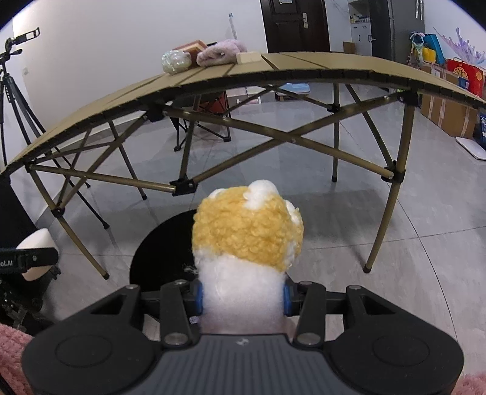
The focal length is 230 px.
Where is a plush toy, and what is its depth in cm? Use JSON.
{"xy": [247, 232], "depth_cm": 9.9}
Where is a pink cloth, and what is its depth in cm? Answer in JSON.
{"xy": [223, 52], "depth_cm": 33.4}
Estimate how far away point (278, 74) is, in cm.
20.6
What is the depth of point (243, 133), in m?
1.31
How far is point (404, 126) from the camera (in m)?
0.28
